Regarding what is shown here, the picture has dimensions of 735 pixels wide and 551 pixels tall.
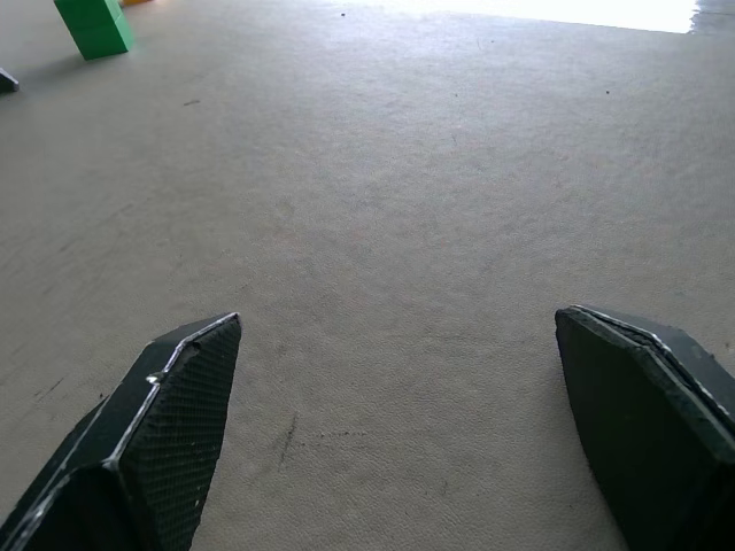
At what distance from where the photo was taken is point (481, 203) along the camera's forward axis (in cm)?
14.4

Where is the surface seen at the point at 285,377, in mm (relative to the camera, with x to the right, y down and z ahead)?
(-18, 24, 108)

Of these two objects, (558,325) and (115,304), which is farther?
(115,304)

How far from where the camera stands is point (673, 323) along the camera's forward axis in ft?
0.35

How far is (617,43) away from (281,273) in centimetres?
20.8

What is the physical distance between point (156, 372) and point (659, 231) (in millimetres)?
132

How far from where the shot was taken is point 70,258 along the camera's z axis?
0.496ft

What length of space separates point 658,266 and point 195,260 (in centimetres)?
13.3

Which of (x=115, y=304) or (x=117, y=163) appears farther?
(x=117, y=163)

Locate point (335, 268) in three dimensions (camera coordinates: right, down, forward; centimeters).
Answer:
(-0.7, -0.2, 13.2)

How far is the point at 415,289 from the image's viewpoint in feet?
0.40

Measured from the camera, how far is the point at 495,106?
0.19 m

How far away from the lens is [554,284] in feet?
0.39

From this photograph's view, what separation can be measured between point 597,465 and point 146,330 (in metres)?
0.11

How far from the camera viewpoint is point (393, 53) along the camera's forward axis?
0.25 meters

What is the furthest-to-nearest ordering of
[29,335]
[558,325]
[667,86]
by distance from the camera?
[667,86]
[29,335]
[558,325]

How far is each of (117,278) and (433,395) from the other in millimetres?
104

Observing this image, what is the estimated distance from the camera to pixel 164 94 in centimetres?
24.6

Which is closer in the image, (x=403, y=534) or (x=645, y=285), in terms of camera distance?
(x=403, y=534)

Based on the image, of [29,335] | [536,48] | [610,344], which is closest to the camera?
[610,344]

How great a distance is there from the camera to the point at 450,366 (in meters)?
0.10

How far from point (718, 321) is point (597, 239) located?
35 millimetres

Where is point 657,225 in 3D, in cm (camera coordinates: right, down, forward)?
(8.5, -1.4, 12.8)
